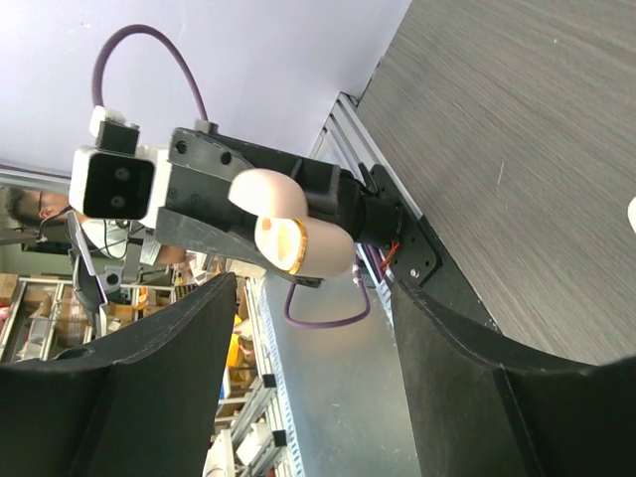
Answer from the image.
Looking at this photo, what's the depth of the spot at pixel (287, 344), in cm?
77.4
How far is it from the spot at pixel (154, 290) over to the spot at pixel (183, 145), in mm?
4252
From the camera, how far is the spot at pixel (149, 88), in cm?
61.5
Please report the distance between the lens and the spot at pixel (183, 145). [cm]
22.7
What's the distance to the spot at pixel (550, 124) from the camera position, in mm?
344
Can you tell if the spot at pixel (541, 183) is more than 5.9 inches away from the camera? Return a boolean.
True
